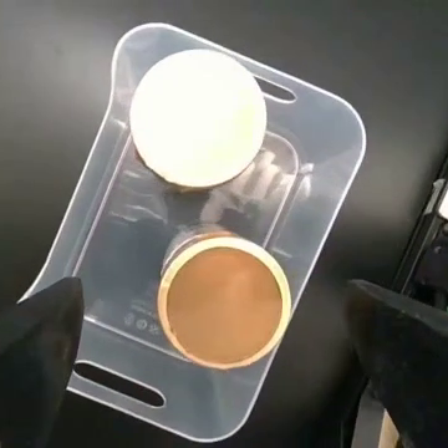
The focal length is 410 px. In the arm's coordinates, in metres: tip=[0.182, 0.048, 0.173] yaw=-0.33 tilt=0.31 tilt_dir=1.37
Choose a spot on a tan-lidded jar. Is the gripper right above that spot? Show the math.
Tan-lidded jar: pixel (224, 301)
Spot straight below the gripper: (207, 265)
Error right in the image ≈ 0.008 m
Error up in the image ≈ -0.015 m
Image right, in the arm's axes = (cos(yaw), sin(yaw)) = (cos(-0.33), sin(-0.33)) = (0.946, -0.324)
Image up, in the arm's axes = (-sin(yaw), cos(yaw)) = (0.324, 0.946)
Move = error right · image right + error up · image up = 0.008 · (0.946, -0.324) + (-0.015) · (0.324, 0.946) = (0.003, -0.017) m
New position = tip + move = (0.182, 0.048) + (0.003, -0.017) = (0.185, 0.031) m
Length of the move = √(0.003² + (-0.017)²) = 0.017 m
Lined up (within 0.02 m)? 0.017 < 0.02, so yes
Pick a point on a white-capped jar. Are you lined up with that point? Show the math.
White-capped jar: pixel (196, 117)
Spot straight below the gripper: (207, 265)
Error right in the image ≈ -0.005 m
Error up in the image ≈ 0.061 m
Image right, in the arm's axes = (cos(yaw), sin(yaw)) = (cos(-0.33), sin(-0.33)) = (0.946, -0.324)
Image up, in the arm's axes = (-sin(yaw), cos(yaw)) = (0.324, 0.946)
Move = error right · image right + error up · image up = -0.005 · (0.946, -0.324) + 0.061 · (0.324, 0.946) = (0.015, 0.059) m
New position = tip + move = (0.182, 0.048) + (0.015, 0.059) = (0.197, 0.107) m
Length of the move = √(0.015² + 0.059²) = 0.061 m
Lined up (within 0.02 m)? 0.061 ≥ 0.02, so no
